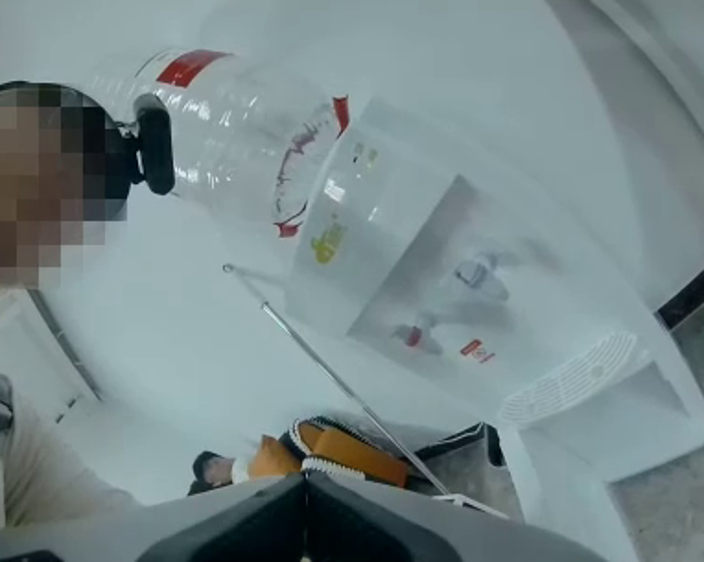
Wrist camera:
Need depth of the spot at (445, 207) from the camera. [m] Tell me briefly. Answer: Measured from the camera, the spot at (445, 207) is 0.261 m away.
Need depth of the spot at (290, 467) from the camera. [m] Tell me briefly. Answer: Measured from the camera, the spot at (290, 467) is 0.969 m away.
Need depth of the spot at (380, 111) from the camera. [m] Tell me briefly. Answer: Measured from the camera, the spot at (380, 111) is 0.227 m away.
Need depth of the spot at (426, 371) from the camera. [m] Tell me briefly. Answer: Measured from the camera, the spot at (426, 371) is 0.399 m away.
Need depth of the spot at (129, 286) from the camera. [m] Tell me briefly. Answer: Measured from the camera, the spot at (129, 286) is 0.973 m away.
Need depth of the spot at (566, 332) from the camera. [m] Tell me briefly. Answer: Measured from the camera, the spot at (566, 332) is 0.319 m away.
Tell me how far it is between the spot at (426, 371) and the spot at (445, 207). [m] Tell me briefly. Answer: From the spot at (426, 371) to the spot at (445, 207) it is 0.244 m.
